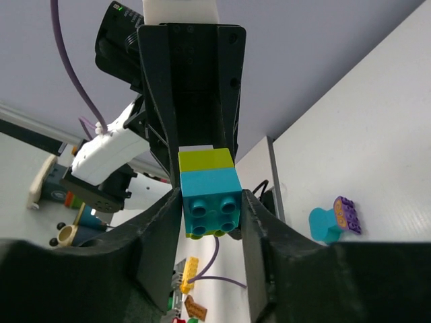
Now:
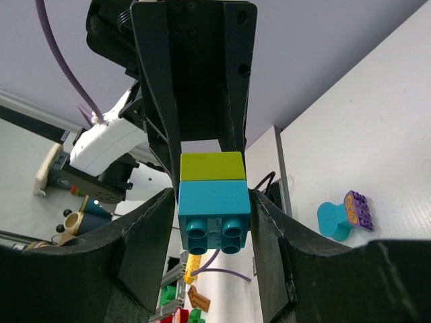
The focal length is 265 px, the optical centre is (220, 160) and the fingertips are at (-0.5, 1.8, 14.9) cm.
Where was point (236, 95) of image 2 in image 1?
[228, 105]
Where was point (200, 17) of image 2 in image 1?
[197, 38]
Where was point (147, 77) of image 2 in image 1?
[150, 88]
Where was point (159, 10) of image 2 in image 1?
[161, 32]
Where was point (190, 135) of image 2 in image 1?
[188, 140]
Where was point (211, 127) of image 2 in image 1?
[206, 134]
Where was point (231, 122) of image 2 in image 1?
[223, 128]
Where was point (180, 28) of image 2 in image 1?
[180, 47]
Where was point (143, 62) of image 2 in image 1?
[147, 75]
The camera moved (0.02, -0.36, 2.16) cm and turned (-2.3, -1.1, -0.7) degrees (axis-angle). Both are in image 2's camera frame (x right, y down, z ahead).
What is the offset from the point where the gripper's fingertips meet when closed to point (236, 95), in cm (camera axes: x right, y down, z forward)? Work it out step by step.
In image 1: (228, 105)
Lens distortion: small
Corrected for the turn = (228, 105) rotated by (2.3, 1.1, 0.7) degrees = (234, 94)
Parallax in x = 234 − 236 = -2 px, too small to triangulate
Depth by eye ≈ 16.7 cm
Right of the camera = (x − centre x) × depth ÷ focal length = (236 − 220) × 16.7 ÷ 265 = 1.0 cm
Down from the camera = (y − centre y) × depth ÷ focal length = (95 − 160) × 16.7 ÷ 265 = -4.1 cm
Offset = (right, down, depth) − fingertips = (1.0, -4.1, 16.7) − (-0.5, 1.8, 14.9) = (1.5, -5.9, 1.8) cm
Is that point where the fingertips would close? no
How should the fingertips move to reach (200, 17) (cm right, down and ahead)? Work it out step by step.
In image 1: (197, 38)
Lens distortion: small
Corrected for the turn = (197, 38) rotated by (2.3, 1.1, 0.7) degrees = (203, 25)
Parallax in y = 25 − 17 = 8 px, too small to triangulate
Depth by eye ≈ 17.2 cm
Right of the camera = (x − centre x) × depth ÷ focal length = (200 − 220) × 17.2 ÷ 265 = -1.3 cm
Down from the camera = (y − centre y) × depth ÷ focal length = (17 − 160) × 17.2 ÷ 265 = -9.3 cm
Offset = (right, down, depth) − fingertips = (-1.3, -9.3, 17.2) − (-0.5, 1.8, 14.9) = (-0.8, -11.1, 2.3) cm
Is that point where the fingertips would close? no
